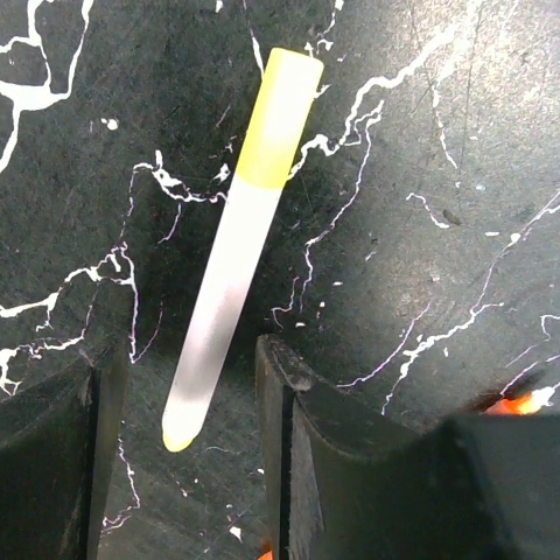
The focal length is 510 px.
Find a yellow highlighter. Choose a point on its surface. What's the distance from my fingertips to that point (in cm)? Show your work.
Where the fingertips would meet: pixel (188, 345), depth: about 14.9 cm
Yellow highlighter: pixel (288, 90), depth: about 11.4 cm
Ahead = object depth - fingertip depth = 11.4 - 14.9 = -3.5 cm
Right of the fingertips: about 2.4 cm
Down from the fingertips: about -6.2 cm
Total distance = sqrt(ahead^2 + right^2 + down^2) = sqrt((-3.5)^2 + 2.4^2 + (-6.2)^2) = 7.5 cm
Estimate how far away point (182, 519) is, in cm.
19.3
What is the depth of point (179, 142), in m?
0.131
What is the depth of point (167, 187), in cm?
13.7
